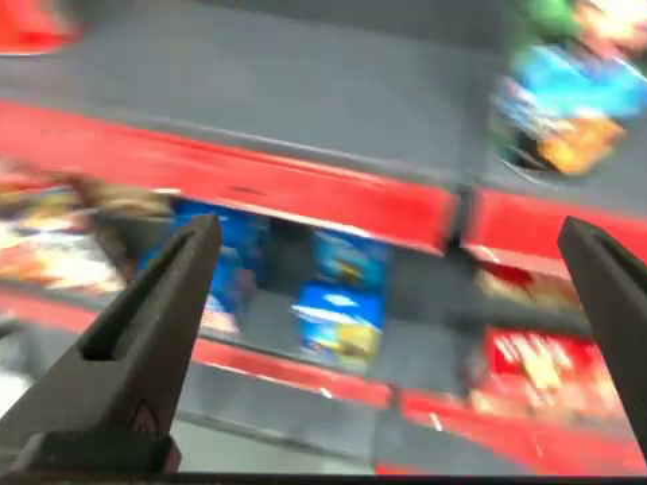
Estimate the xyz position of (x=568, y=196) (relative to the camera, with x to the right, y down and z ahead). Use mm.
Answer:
(141, -27, 241)

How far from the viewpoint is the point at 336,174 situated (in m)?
0.266

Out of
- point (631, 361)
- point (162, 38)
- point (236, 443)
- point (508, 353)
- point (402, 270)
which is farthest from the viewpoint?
point (236, 443)

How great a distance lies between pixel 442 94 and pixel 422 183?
0.081 metres

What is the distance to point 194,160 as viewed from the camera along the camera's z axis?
0.940 ft

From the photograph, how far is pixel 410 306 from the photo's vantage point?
2.142 ft

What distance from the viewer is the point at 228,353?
2.084ft

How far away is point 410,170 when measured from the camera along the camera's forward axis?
0.850 feet

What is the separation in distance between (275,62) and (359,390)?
45.0 cm

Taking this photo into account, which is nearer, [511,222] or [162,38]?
[511,222]

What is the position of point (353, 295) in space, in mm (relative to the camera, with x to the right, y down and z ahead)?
(37, 64, 525)

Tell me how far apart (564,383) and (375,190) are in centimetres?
37.2

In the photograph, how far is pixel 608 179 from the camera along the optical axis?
0.245 m

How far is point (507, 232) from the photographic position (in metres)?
0.252

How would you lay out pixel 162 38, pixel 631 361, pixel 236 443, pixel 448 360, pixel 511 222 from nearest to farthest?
pixel 631 361 < pixel 511 222 < pixel 162 38 < pixel 448 360 < pixel 236 443

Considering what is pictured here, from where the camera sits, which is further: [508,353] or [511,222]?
[508,353]

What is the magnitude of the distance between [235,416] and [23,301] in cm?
49.4

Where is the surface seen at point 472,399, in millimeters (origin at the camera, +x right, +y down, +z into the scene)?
(192, 202, 550)

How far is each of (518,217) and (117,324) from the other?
0.221 m

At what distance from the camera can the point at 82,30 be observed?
0.347 metres

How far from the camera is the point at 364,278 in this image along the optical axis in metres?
0.628

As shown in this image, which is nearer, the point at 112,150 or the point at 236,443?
the point at 112,150

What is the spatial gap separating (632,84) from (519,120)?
5.4 centimetres
